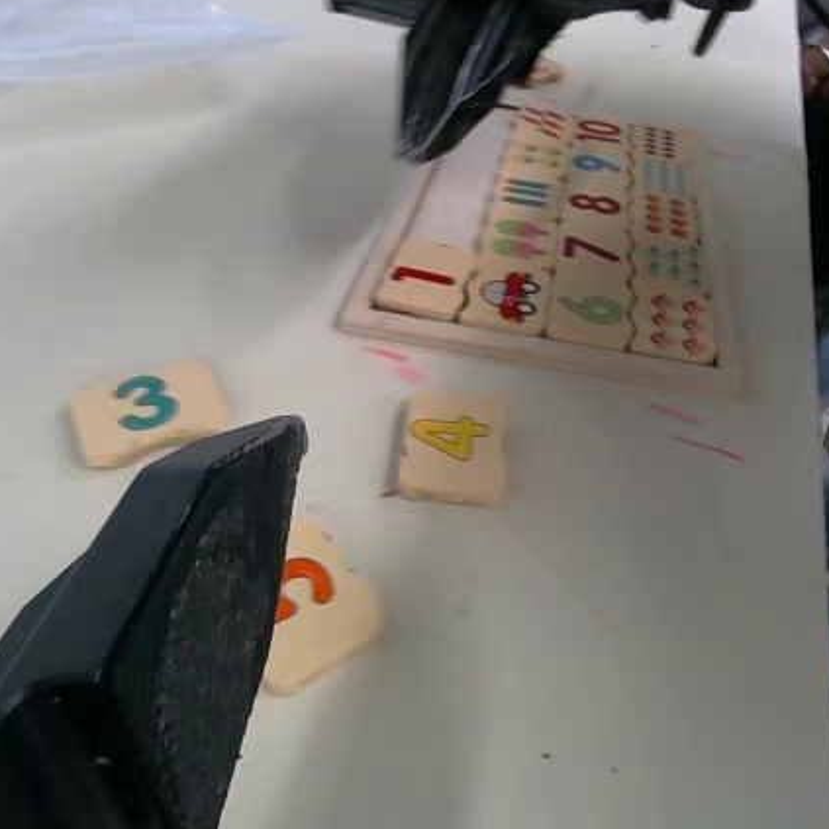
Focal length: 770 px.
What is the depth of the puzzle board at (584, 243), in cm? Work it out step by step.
Real size ≈ 12.9 cm
Opposite edges: (394, 209), (722, 268)
Size in the image = sqrt((722 - 394)^2 + (268 - 209)^2) = 333 px
Distance from the camera = focal length * real size / size in the image = 770 * 12.9 / 333 = 29.8 cm
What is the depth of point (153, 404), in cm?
20.8
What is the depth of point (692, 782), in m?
0.153
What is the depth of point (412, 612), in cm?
17.4
